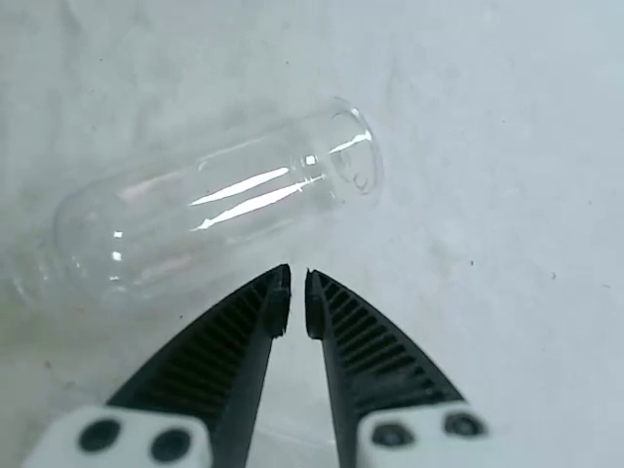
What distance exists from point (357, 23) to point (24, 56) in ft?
0.468

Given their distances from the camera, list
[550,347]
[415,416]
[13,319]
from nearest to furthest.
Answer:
[415,416], [13,319], [550,347]

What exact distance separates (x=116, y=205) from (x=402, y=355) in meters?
0.116

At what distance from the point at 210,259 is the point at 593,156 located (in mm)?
207

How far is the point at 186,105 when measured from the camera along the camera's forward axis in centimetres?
17.8

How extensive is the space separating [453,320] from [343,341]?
0.095 meters

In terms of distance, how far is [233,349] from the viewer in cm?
10.2

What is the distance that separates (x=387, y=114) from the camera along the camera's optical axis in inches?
8.07

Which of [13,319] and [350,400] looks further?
[13,319]

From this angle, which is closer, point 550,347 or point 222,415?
point 222,415

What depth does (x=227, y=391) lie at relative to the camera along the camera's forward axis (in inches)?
3.51

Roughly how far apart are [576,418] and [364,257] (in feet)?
0.382

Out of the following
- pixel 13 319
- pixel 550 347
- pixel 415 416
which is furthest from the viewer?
pixel 550 347

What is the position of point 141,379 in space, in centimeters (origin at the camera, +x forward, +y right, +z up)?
(9.0, -3.7, -3.0)

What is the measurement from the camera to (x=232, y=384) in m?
0.091

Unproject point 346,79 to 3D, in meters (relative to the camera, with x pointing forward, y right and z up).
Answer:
(0.204, 0.011, 0.072)

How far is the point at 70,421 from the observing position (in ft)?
0.248

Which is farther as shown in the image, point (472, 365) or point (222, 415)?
point (472, 365)

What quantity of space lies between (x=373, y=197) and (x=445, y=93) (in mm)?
72

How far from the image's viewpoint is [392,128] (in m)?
0.204

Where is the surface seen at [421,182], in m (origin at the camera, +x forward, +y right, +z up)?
(0.200, 0.045, 0.023)

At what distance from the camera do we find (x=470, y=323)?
0.187m

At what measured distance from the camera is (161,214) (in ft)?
0.535
